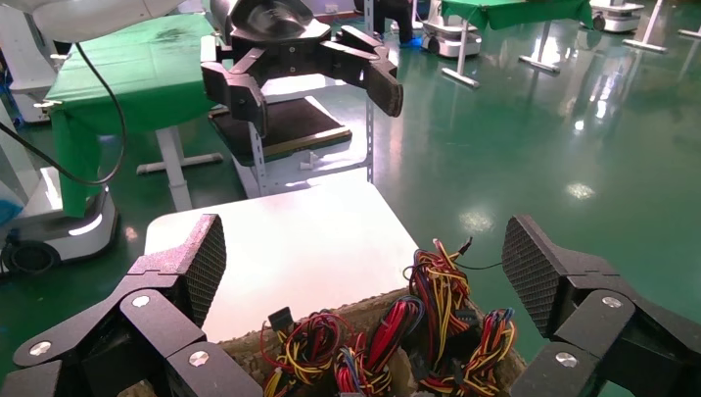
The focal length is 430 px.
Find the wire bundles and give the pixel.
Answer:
(389, 344)

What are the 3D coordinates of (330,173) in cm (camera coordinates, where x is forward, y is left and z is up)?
(181.9, 8.7, 10.8)

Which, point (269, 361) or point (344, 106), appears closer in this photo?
point (269, 361)

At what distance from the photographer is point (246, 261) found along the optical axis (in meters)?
0.910

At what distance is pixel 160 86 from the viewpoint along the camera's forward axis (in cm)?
129.3

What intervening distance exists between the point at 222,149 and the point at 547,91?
276.5 centimetres

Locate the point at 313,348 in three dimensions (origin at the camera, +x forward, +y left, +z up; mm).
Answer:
(389, 34, -137)

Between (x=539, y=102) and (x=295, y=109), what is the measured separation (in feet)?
7.492

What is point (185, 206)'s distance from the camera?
1.558 metres

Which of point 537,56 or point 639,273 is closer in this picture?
point 639,273

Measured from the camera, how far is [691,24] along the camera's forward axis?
220.80 inches

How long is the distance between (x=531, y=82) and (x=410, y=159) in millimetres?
1891

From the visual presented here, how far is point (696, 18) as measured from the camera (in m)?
5.952

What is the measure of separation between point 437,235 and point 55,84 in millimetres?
1662

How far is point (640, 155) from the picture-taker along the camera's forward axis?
276.3 centimetres

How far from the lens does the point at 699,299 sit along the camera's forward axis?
1745 mm

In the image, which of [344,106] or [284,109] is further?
[344,106]

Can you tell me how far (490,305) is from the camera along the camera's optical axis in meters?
1.723
